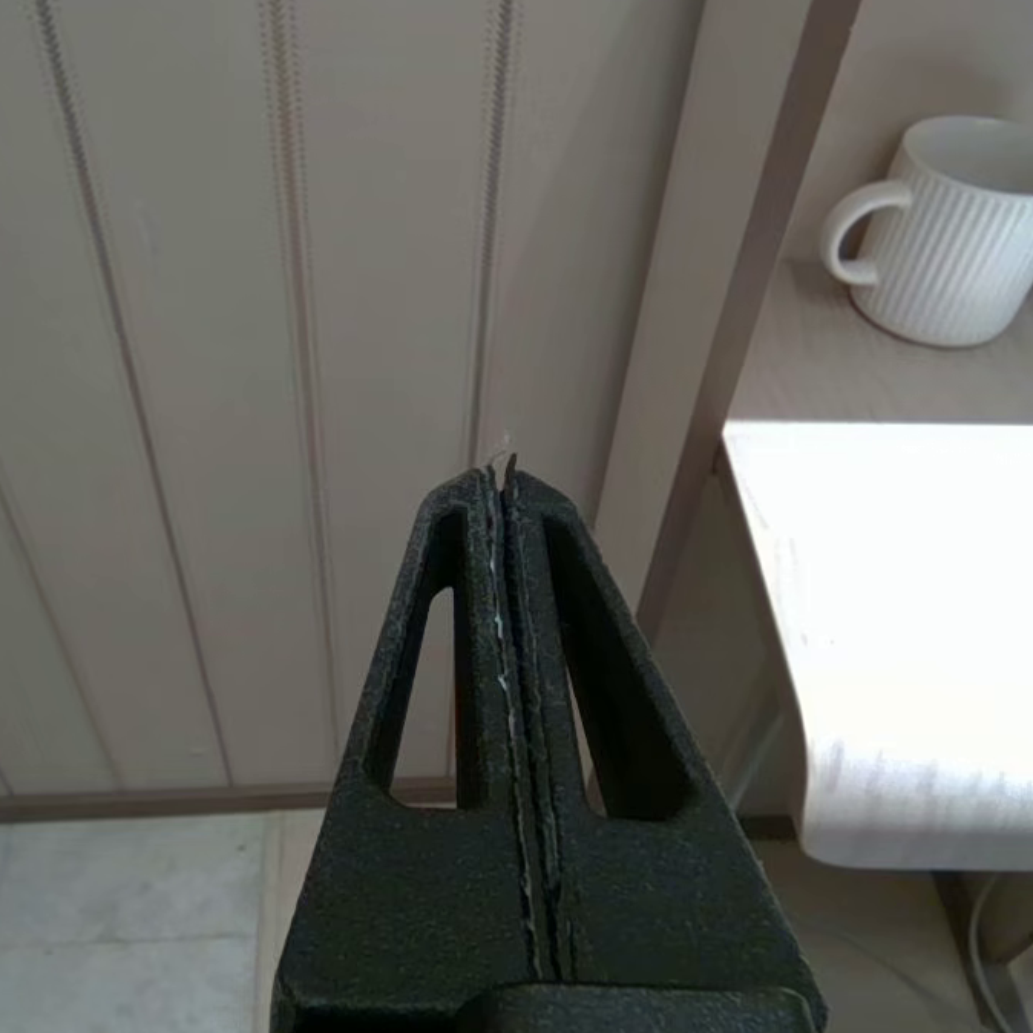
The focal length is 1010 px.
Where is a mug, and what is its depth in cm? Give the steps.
Position in the image: (975, 198)
Opposite edges: (887, 330), (1000, 120)
Size in the image = sqrt((1000 - 887)^2 + (330 - 120)^2) = 238 px
Actual size: about 12.7 cm
Depth = focal length * actual size / size in the image = 1010 * 12.7 / 238 = 53.9 cm
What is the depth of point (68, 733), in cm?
105.8
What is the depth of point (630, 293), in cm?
67.1
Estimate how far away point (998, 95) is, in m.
0.553
